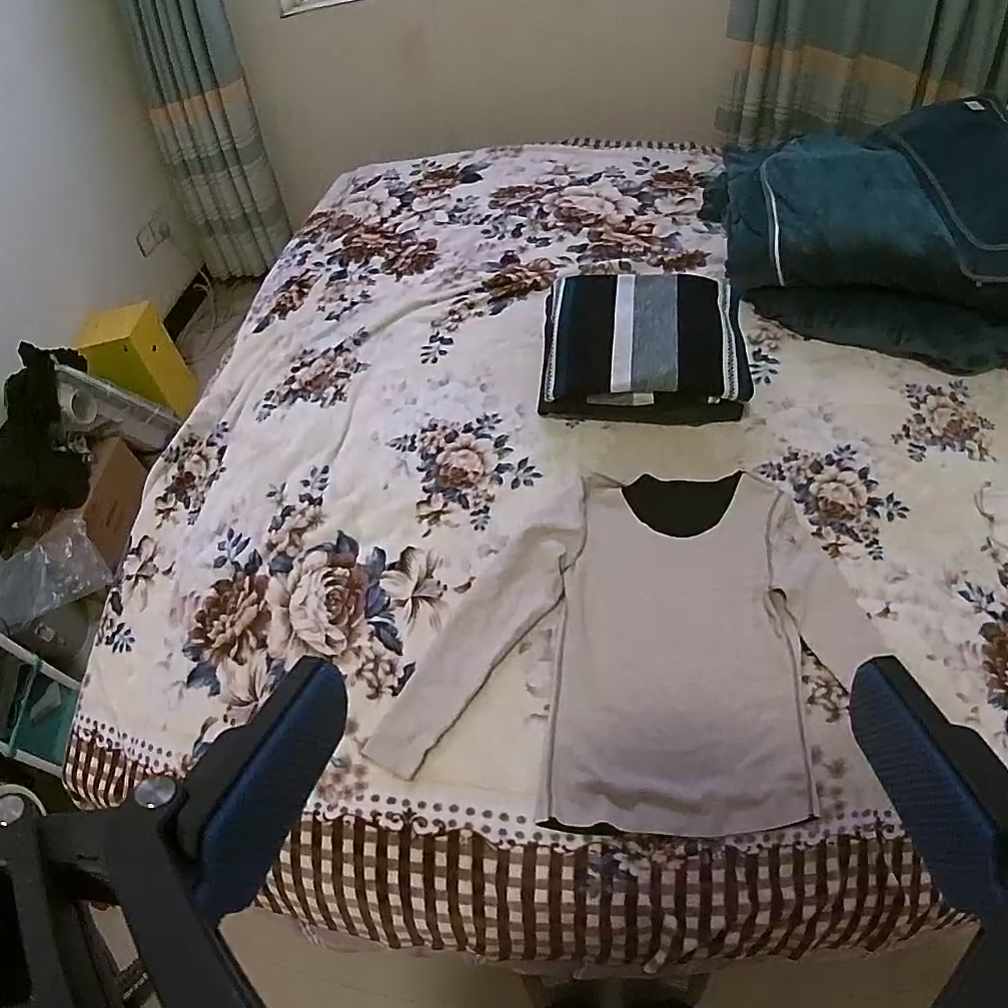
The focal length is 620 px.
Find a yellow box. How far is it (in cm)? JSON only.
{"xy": [126, 343], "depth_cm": 133.8}
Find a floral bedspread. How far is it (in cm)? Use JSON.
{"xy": [365, 447], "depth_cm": 93.1}
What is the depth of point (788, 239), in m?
1.000
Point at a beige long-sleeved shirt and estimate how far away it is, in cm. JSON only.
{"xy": [677, 692], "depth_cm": 72.2}
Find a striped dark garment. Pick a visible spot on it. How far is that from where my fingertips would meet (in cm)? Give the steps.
Where the fingertips would meet: pixel (592, 639), depth ≈ 13.1 cm
Striped dark garment: pixel (649, 348), depth ≈ 89.2 cm
Ahead = object depth − fingertip depth = 89.2 − 13.1 = 76.1 cm
Right of the fingertips ≈ 8.2 cm
Down from the fingertips ≈ -22.7 cm
Total distance = √(ahead² + right² + down²) = √(76.1² + 8.2² + (-22.7)²) = 79.8 cm
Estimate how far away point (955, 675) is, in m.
0.718
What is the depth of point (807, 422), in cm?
97.8
